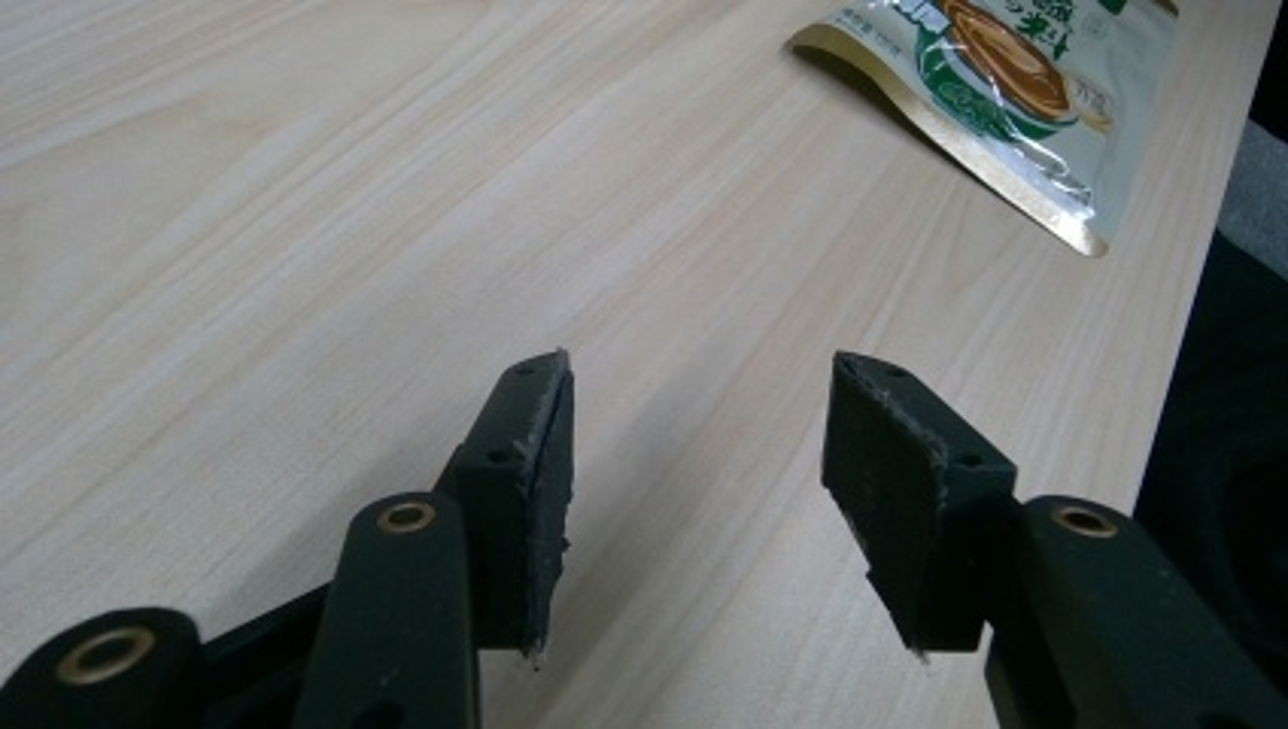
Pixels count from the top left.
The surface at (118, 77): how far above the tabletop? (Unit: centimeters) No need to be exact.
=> 0
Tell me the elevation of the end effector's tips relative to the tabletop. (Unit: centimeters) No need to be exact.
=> 4
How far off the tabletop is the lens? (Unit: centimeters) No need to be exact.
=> 14
